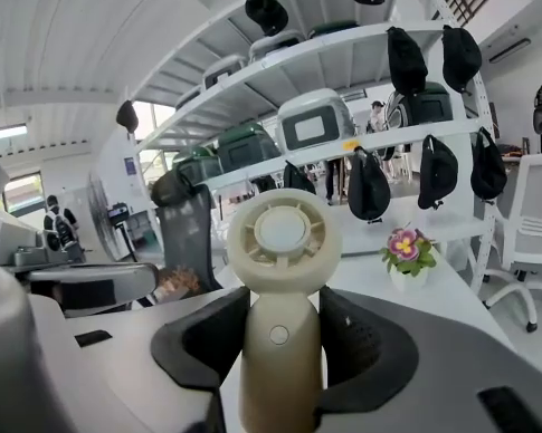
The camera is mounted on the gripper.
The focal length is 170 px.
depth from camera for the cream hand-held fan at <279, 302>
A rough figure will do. 9 centimetres
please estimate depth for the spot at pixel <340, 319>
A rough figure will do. 7 centimetres
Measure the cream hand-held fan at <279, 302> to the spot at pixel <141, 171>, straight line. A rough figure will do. 149 centimetres
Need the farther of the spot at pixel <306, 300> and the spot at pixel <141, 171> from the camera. the spot at pixel <141, 171>
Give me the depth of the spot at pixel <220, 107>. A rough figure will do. 90 centimetres
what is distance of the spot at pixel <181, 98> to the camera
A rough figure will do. 94 centimetres
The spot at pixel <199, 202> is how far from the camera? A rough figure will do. 73 centimetres
